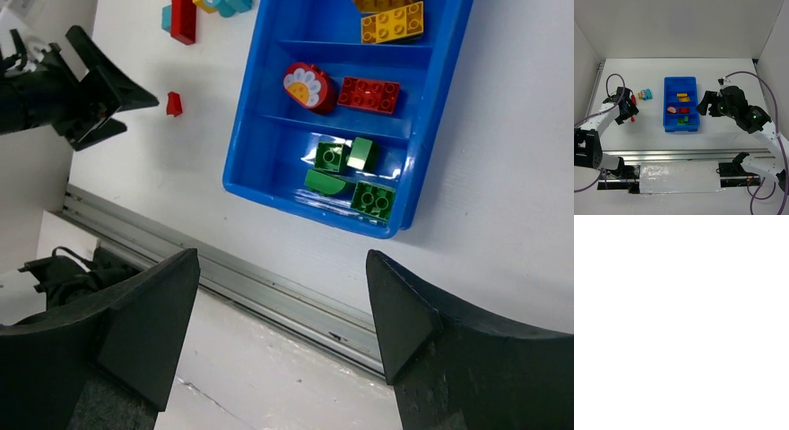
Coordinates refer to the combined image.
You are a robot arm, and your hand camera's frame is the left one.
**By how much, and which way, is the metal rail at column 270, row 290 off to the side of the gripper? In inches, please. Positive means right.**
-1.1

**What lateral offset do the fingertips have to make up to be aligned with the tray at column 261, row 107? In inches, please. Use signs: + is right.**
-1.3

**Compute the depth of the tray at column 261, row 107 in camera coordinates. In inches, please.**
15.6

